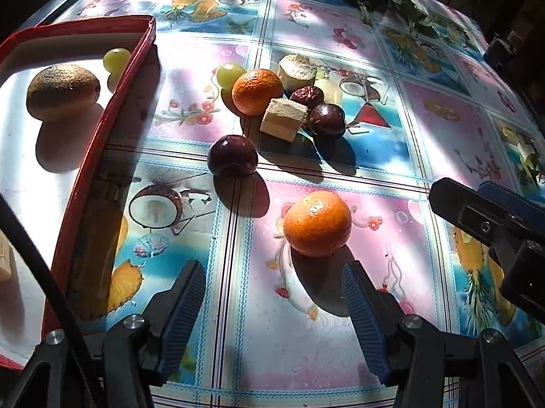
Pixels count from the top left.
Operator: Give your best guess for how wide the dark plum near (233, 156) is. Round it. Reply in plain English.
Robot: Side to side, the width of the dark plum near (233, 156) is about 0.03 metres.
Operator: depth check: the green grape near (228, 73) vs the dark plum near (233, 156), which is farther
Reply in plain English.
Robot: As for the green grape near (228, 73) and the dark plum near (233, 156), the farther away is the green grape.
